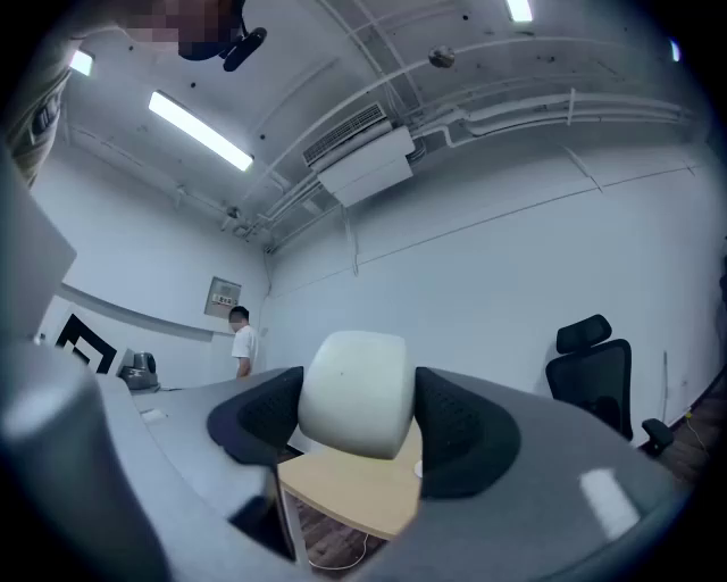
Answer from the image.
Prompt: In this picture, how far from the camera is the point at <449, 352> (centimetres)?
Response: 102 cm

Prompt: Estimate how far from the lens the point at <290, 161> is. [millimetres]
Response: 1554 mm

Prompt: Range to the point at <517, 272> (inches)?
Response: 36 in

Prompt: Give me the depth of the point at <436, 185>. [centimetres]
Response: 149 cm

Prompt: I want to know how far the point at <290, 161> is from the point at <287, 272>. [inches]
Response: 56 in

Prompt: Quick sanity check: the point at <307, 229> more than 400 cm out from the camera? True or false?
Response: false

